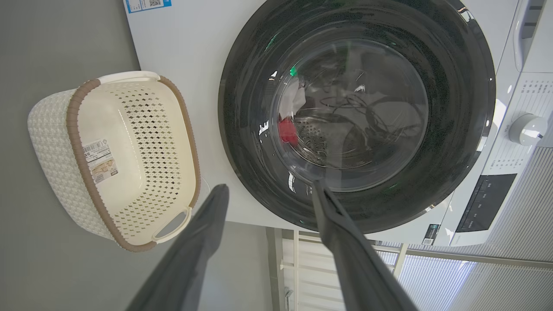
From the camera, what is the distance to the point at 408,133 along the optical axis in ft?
1.258

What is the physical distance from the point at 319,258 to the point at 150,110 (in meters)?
1.551

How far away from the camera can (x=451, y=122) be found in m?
0.330

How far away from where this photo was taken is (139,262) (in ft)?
1.632

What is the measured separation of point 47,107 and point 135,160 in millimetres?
218

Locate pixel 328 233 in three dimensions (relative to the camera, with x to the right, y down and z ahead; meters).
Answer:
(0.020, 0.031, 0.079)

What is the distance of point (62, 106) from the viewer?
9.72 inches

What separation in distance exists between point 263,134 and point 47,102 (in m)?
0.327

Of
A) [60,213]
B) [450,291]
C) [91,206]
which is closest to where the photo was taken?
[91,206]

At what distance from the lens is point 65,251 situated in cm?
33.9

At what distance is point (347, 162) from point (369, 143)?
0.063m

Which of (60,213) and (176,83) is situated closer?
(60,213)

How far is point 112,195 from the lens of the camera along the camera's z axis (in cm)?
41.6

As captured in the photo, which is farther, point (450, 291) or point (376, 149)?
point (450, 291)

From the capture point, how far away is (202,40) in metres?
0.386

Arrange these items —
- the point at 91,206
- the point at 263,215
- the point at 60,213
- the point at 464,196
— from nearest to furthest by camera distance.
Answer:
the point at 91,206
the point at 60,213
the point at 464,196
the point at 263,215

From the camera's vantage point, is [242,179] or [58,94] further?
[242,179]

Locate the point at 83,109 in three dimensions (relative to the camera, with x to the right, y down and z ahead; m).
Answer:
(-0.329, -0.073, 0.347)

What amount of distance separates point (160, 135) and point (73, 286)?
12.29 inches

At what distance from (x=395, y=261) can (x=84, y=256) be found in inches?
69.90

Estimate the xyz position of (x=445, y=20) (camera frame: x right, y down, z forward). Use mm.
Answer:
(231, -179, 273)

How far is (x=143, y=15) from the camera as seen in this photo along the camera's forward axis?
0.391 metres

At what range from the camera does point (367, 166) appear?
444mm
